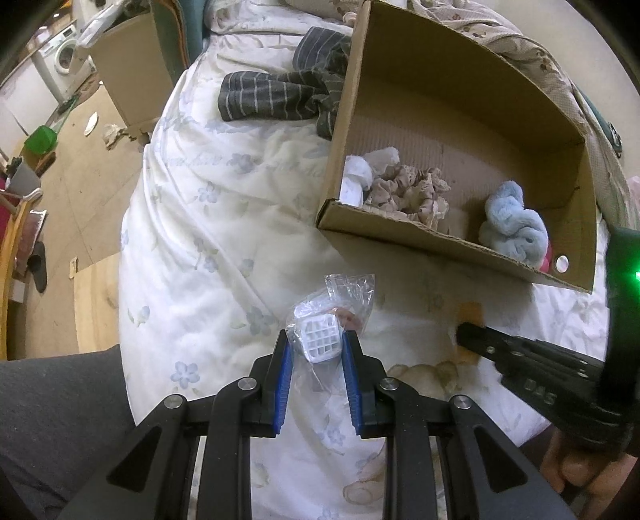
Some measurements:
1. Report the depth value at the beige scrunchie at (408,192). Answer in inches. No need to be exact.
About 7 inches
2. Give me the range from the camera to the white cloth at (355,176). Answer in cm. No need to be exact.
About 17 centimetres
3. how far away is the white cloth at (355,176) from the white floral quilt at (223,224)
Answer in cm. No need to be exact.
About 11 centimetres
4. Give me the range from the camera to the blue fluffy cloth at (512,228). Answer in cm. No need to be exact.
About 16 centimetres
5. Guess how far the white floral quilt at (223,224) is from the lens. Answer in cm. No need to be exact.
About 18 centimetres
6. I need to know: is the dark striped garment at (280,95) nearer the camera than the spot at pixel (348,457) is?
No
